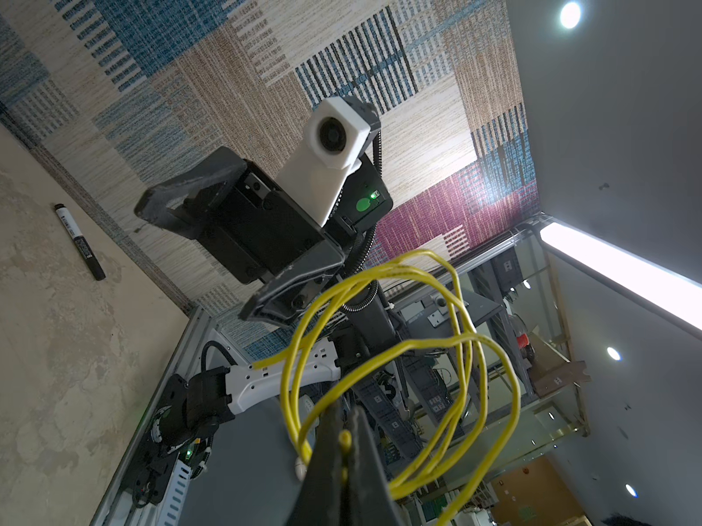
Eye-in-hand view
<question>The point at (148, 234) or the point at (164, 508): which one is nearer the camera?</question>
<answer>the point at (164, 508)</answer>
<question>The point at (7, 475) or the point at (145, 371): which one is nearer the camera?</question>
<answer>the point at (7, 475)</answer>
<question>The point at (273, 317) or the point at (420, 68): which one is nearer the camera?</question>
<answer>the point at (273, 317)</answer>
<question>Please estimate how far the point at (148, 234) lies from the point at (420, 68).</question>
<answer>0.706 m</answer>
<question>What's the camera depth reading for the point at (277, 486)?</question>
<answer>0.729 m</answer>
